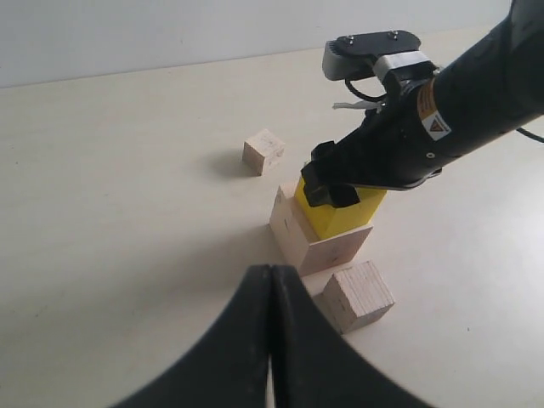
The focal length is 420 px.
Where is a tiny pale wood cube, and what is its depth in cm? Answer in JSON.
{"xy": [358, 297], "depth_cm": 41.7}
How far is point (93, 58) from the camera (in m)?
0.62
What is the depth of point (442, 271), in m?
0.52
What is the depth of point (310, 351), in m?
0.07
